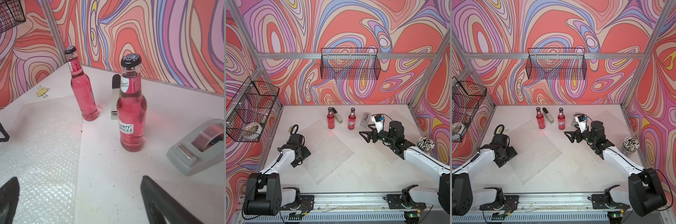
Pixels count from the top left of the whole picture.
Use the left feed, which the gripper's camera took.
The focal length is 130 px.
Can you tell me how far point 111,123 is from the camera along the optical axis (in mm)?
397

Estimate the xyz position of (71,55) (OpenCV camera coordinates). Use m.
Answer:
(-0.094, -0.124, 0.278)

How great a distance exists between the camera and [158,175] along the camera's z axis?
29.6 cm

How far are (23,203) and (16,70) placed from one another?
60.1cm

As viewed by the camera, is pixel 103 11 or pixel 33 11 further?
pixel 33 11

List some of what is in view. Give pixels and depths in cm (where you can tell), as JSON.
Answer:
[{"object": "white-labelled bottle", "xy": [132, 116], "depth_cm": 24.5}, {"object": "grey-black stapler", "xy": [115, 96]}, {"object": "grey tape dispenser", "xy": [206, 147], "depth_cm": 29.2}]

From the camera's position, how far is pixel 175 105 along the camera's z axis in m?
0.43

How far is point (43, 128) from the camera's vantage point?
1.323 feet

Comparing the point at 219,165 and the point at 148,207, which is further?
the point at 219,165

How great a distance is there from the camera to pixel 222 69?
16.21 inches

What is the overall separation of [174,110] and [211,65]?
5.69 inches

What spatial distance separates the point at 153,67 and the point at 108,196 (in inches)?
16.65

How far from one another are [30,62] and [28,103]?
0.26 m

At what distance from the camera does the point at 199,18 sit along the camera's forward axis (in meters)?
0.38

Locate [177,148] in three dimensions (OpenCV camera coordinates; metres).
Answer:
(0.128, 0.070, 0.299)

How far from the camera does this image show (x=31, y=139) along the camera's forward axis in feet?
1.23

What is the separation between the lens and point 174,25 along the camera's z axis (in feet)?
1.34

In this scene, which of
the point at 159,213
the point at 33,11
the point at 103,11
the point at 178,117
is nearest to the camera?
the point at 159,213
